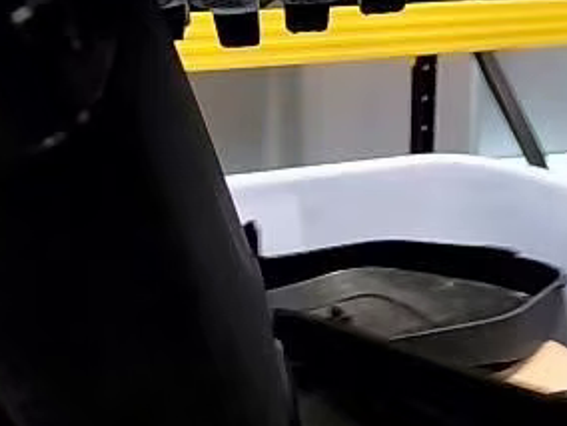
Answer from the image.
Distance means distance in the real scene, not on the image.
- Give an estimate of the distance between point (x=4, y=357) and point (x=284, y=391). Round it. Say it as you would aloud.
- Four centimetres.
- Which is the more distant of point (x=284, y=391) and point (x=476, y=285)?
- Point (x=476, y=285).
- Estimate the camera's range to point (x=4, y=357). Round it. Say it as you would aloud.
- Seven centimetres.
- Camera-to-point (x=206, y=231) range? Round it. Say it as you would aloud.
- Seven centimetres.
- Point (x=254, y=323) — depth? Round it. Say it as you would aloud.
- Eight centimetres.
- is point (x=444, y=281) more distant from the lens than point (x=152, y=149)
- Yes.
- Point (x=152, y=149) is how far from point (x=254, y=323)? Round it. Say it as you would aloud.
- Three centimetres.
